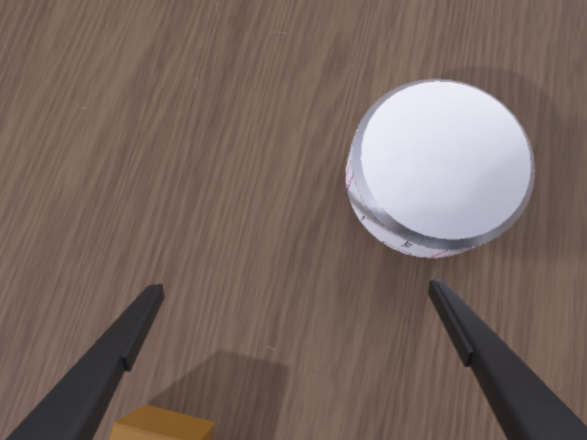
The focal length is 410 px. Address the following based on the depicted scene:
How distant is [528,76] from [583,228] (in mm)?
91

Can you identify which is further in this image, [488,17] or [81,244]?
[488,17]

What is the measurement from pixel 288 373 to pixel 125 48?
0.21 metres

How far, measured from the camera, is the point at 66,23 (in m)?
0.25

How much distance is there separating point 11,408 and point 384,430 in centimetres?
18.1

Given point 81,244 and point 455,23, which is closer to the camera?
point 81,244

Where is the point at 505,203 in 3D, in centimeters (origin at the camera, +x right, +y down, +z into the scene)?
(9.4, -0.7, 18.1)

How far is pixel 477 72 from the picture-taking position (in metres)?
0.23

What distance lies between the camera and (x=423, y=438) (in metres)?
0.19

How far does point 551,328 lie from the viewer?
202 millimetres

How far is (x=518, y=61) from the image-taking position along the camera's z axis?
236 millimetres

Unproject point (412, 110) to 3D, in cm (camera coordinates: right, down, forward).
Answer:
(5.6, -5.2, 19.2)

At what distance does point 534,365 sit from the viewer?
0.652ft

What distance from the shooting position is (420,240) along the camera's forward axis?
181 mm

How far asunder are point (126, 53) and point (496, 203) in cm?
22.0

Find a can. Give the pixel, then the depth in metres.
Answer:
(439,168), 0.186 metres

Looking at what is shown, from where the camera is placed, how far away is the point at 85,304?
0.691ft
